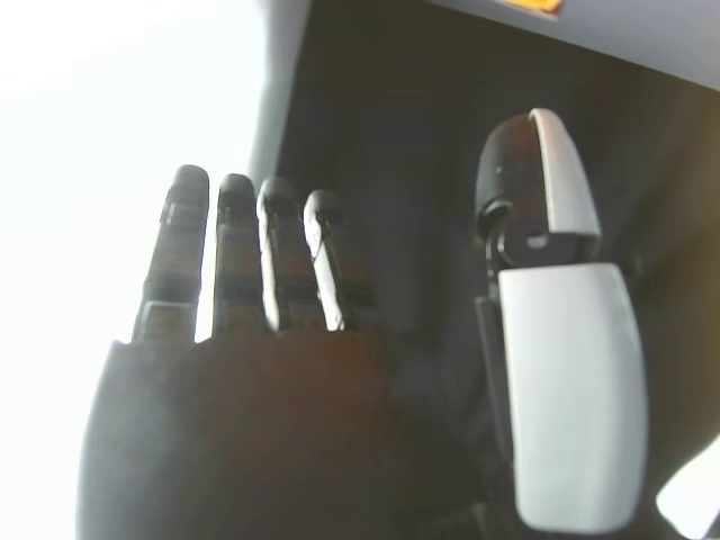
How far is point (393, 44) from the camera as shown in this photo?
0.76 m

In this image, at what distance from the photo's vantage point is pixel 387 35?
75.5 cm

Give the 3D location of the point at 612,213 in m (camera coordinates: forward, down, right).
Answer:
(0.734, -0.166, 0.478)

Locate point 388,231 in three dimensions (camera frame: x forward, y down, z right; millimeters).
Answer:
(785, -137, 35)

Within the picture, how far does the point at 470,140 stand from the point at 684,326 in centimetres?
54.6

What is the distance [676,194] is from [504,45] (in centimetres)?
44.5

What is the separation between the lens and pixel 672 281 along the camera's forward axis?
0.69m

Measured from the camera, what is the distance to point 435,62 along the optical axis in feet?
2.51

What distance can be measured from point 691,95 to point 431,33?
0.50m

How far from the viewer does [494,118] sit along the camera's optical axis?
2.530 feet

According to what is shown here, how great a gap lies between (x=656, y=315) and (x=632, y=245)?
0.465ft

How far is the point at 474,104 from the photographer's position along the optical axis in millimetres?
771

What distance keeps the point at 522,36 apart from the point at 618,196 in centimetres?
38.2

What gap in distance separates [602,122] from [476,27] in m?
0.32

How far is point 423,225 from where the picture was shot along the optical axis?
0.79 meters

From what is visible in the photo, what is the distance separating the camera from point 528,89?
2.484 feet

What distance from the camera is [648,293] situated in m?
0.71

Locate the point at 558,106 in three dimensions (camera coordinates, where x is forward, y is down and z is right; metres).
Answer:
(0.749, -0.387, 0.379)
